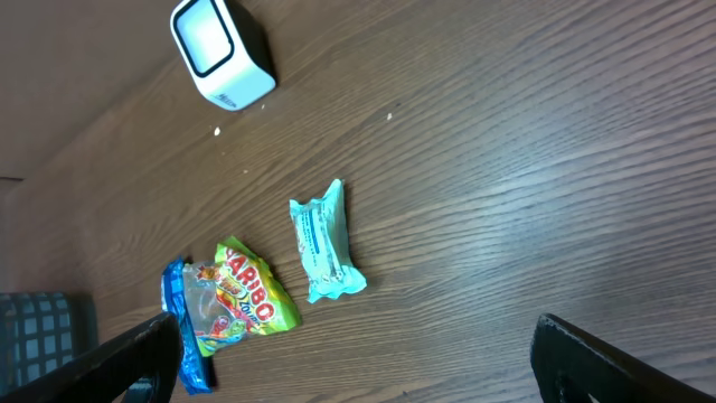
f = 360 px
Operator: Gripper needs to face the white barcode scanner at pixel x=222, y=45. What's the shift across and up/down?
[A] 161 millimetres to the left, 60 millimetres down [B] 161 millimetres to the left, 60 millimetres up [C] 161 millimetres to the right, 60 millimetres up [D] 161 millimetres to the right, 60 millimetres down
Robot: B
Operator: How far forward of the tool tip is the white barcode scanner at pixel x=222, y=45, along the tool axis?
[A] 227 millimetres [B] 693 millimetres [C] 396 millimetres
Robot: C
